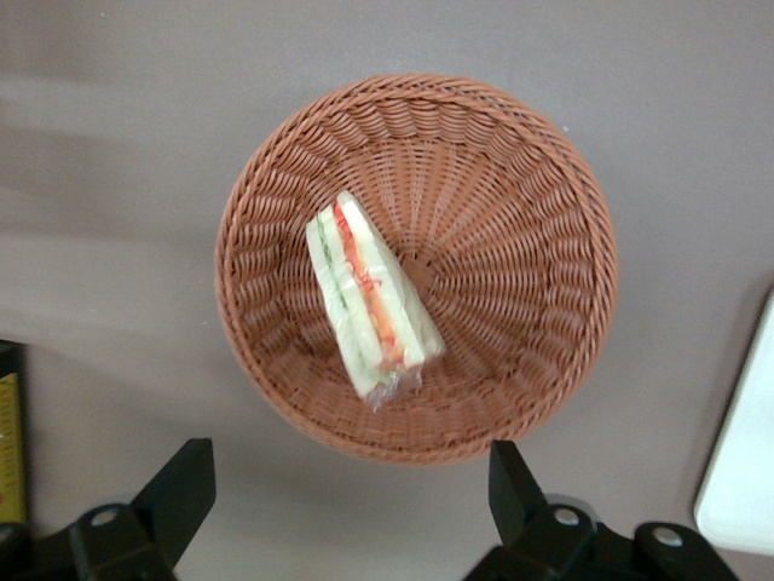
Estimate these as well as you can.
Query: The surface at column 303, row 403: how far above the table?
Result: 4.5 centimeters
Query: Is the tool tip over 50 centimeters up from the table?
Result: no
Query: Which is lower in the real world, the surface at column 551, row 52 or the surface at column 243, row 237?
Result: the surface at column 551, row 52
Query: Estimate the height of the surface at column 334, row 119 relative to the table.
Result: 4.9 centimeters
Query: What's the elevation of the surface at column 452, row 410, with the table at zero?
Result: 2.6 centimeters
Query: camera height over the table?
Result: 38.8 centimeters
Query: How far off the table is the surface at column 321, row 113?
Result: 5.7 centimeters
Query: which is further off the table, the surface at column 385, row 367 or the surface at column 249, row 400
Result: the surface at column 385, row 367
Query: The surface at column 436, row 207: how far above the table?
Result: 1.7 centimeters
